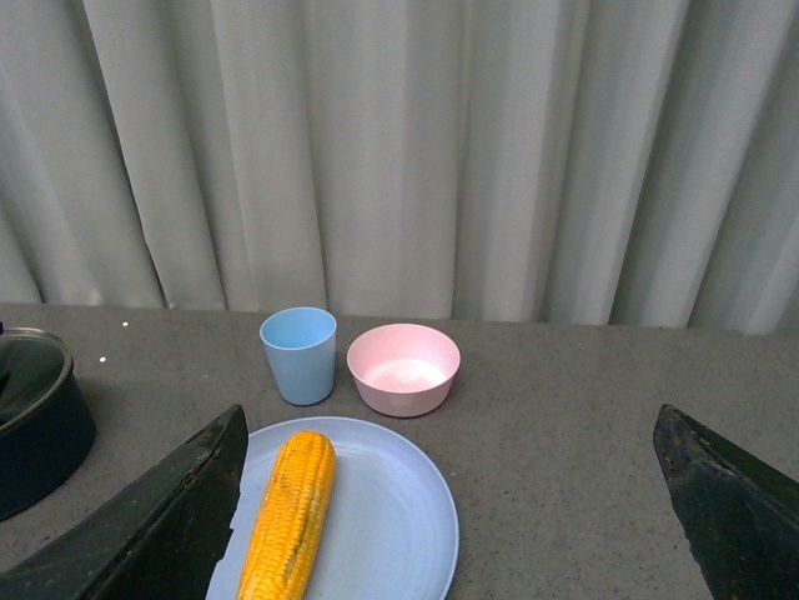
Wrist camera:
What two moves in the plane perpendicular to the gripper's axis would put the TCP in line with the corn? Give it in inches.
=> About 3.5in to the left and 9.4in down.
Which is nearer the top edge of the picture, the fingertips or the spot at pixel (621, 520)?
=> The fingertips are closer to the top edge than the spot at pixel (621, 520).
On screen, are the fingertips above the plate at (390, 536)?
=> Yes.
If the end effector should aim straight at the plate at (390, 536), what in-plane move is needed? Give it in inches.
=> Shift it 0.6in to the left and 11.2in down.
